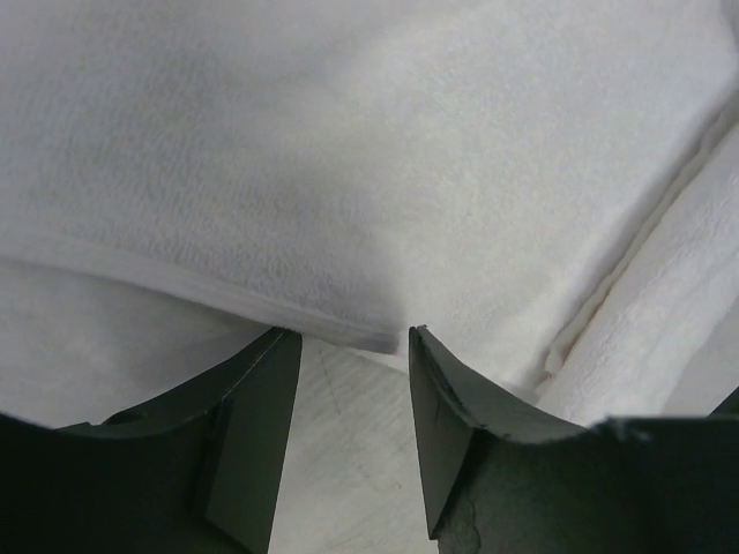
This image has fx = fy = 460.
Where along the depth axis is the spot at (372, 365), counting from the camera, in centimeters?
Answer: 17.5 cm.
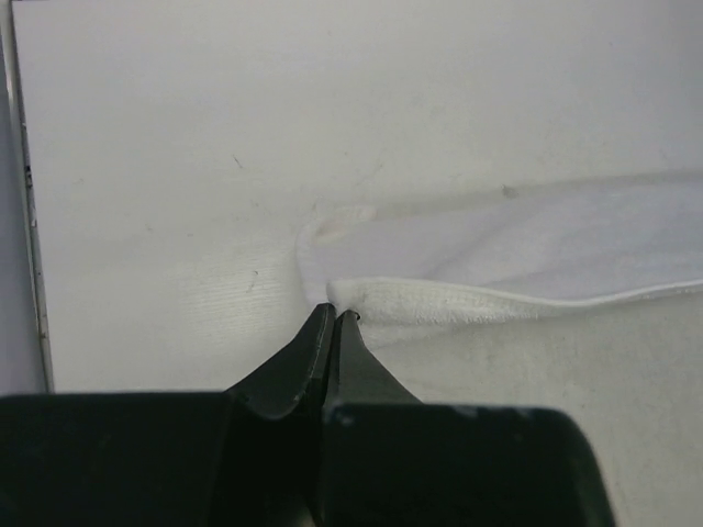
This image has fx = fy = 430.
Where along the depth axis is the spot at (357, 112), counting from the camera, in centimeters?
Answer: 46.5 cm.
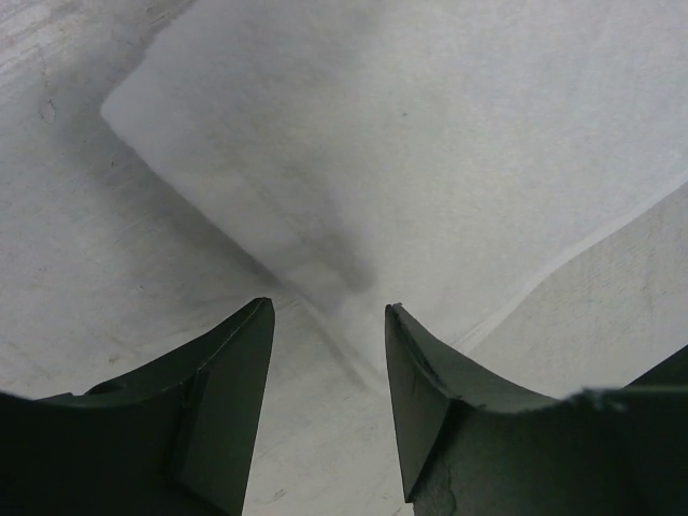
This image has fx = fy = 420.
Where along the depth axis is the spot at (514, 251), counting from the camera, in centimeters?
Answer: 19.5 cm.
